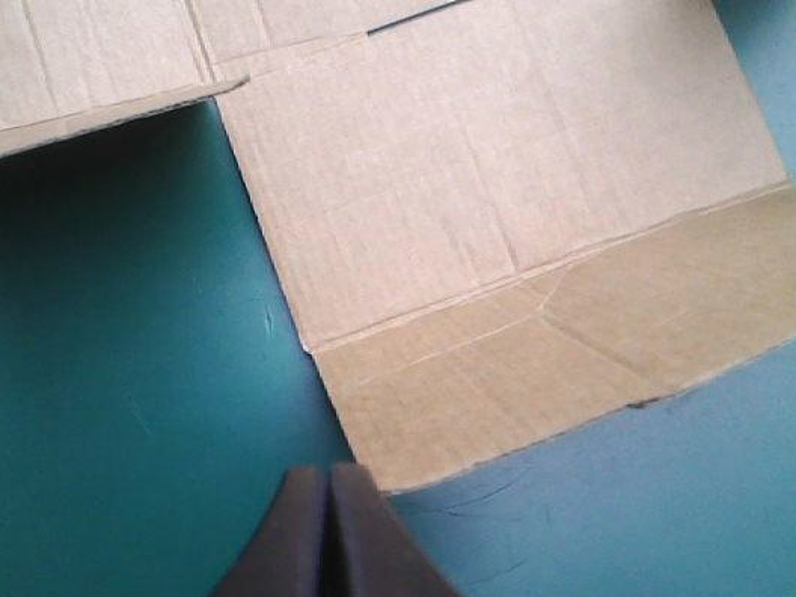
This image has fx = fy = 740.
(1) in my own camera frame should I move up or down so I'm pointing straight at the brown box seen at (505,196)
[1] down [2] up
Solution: [2] up
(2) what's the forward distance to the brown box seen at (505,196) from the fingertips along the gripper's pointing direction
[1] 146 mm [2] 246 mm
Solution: [1] 146 mm
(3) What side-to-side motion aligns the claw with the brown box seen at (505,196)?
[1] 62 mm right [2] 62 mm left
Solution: [1] 62 mm right
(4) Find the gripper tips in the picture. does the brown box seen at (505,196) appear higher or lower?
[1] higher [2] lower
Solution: [1] higher
